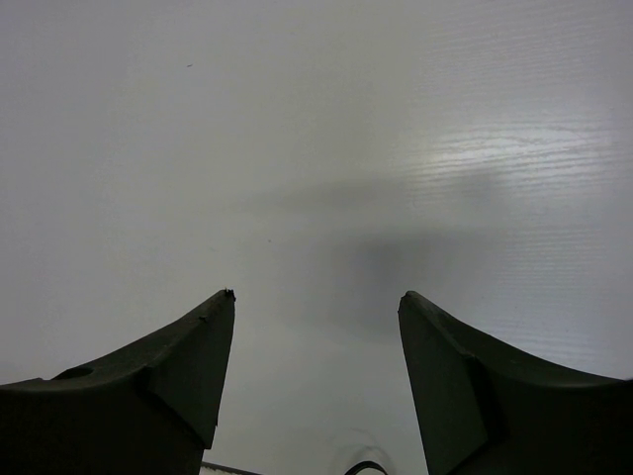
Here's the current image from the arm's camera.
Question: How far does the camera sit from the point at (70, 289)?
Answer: Approx. 0.450 meters

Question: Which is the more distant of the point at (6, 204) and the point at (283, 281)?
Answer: The point at (6, 204)

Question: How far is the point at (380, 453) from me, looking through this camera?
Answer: Approx. 0.335 meters

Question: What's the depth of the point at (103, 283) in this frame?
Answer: Approx. 0.429 meters

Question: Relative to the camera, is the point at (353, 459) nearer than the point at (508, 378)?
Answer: Nope

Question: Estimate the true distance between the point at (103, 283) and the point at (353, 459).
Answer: Approx. 0.321 meters

